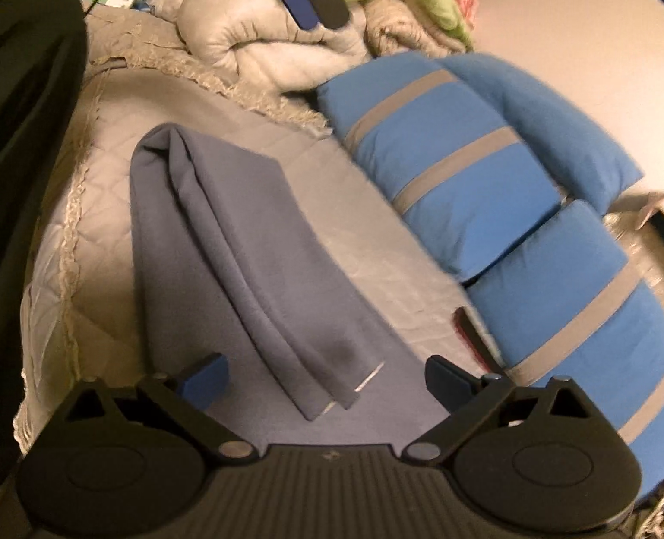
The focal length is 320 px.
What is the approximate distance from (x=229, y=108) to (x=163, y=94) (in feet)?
0.435

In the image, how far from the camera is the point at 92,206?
173 mm

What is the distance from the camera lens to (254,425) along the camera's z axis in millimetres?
136

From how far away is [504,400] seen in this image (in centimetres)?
7.1

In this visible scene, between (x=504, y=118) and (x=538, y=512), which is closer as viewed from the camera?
(x=538, y=512)

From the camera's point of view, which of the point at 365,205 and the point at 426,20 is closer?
the point at 365,205

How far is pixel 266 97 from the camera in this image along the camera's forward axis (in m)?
0.572

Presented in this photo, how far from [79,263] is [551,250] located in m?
0.616

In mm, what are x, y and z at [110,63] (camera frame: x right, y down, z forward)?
(-362, -345, 348)

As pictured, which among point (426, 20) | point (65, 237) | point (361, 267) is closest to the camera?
point (65, 237)

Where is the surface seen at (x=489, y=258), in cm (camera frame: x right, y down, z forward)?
(28.3, -2.1, 52.8)

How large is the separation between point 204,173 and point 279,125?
16.94 inches

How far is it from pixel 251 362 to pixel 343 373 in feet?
0.186

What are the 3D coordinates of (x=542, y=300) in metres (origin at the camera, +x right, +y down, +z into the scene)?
(0.349, 0.048, 0.445)

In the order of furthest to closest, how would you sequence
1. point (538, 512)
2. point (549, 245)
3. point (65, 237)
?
point (549, 245) → point (65, 237) → point (538, 512)

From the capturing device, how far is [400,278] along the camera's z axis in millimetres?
397

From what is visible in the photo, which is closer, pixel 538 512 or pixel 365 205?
pixel 538 512

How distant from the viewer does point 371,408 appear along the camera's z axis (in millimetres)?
184

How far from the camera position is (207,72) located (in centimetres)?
48.2

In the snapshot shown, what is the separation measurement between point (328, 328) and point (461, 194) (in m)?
0.458

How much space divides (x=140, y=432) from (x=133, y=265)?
138mm

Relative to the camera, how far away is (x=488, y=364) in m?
0.405

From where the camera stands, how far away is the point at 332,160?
611 millimetres
